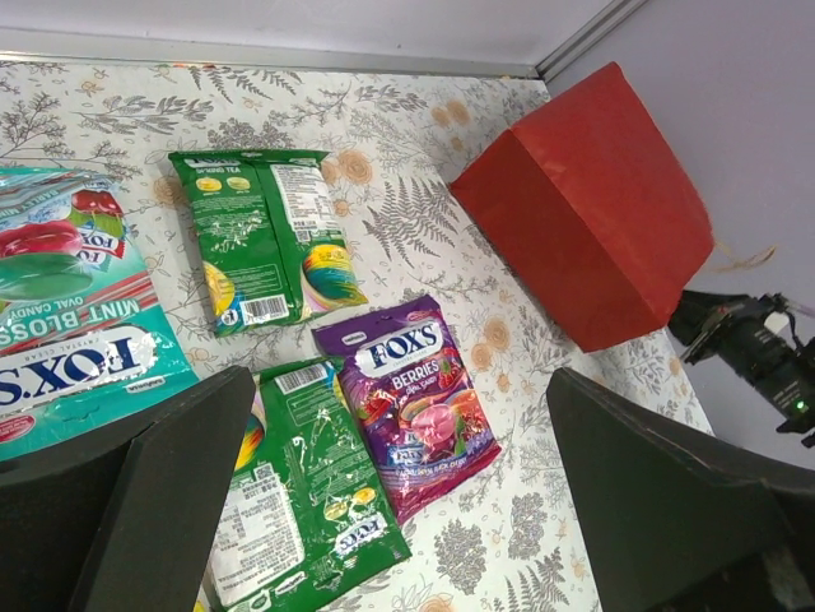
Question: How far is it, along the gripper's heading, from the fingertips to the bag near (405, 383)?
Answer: 14.9 cm along the approach axis.

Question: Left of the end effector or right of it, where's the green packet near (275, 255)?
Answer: I'd say left.

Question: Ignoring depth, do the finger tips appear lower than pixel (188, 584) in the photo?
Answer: No.

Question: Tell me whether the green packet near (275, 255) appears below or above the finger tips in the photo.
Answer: The green packet near (275, 255) appears above the finger tips in the photo.

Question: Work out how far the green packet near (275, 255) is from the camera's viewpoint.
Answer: About 39.4 cm from the camera.

